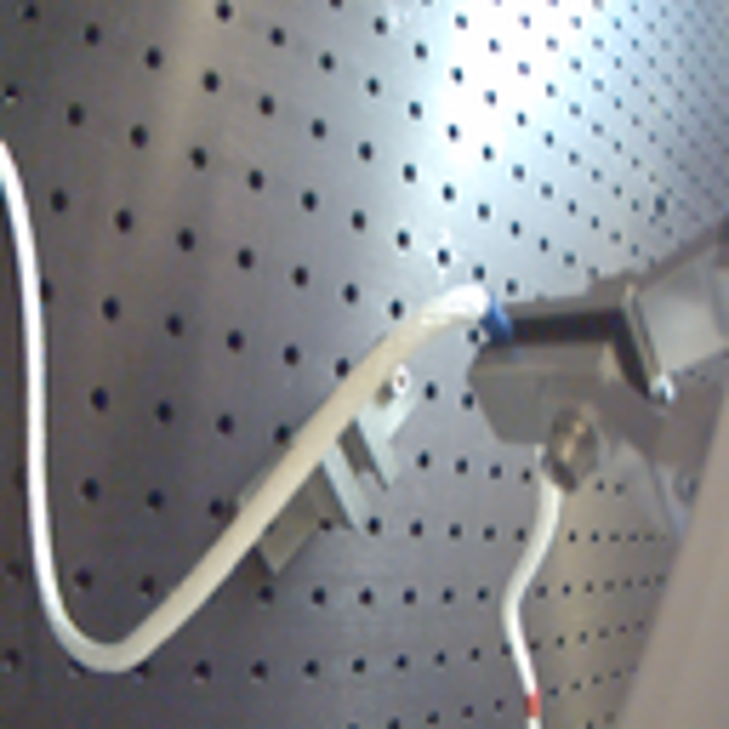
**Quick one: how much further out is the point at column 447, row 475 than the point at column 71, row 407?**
9.6 centimetres

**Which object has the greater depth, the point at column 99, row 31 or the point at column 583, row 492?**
The point at column 583, row 492

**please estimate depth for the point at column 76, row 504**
19.0 centimetres

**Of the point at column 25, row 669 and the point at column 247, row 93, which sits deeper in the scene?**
The point at column 247, row 93

